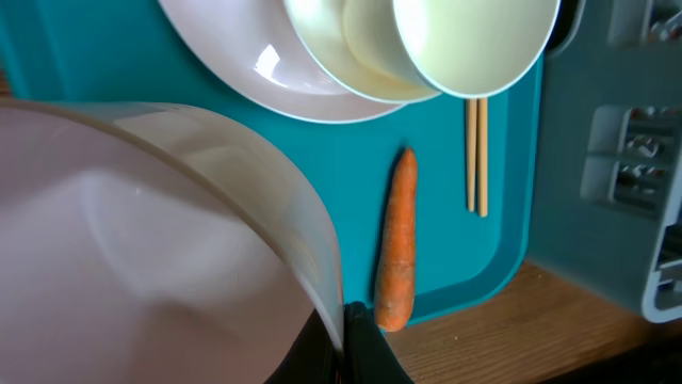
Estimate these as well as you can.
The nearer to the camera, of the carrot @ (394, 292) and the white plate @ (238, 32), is the white plate.
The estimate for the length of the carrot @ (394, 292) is 121 mm.
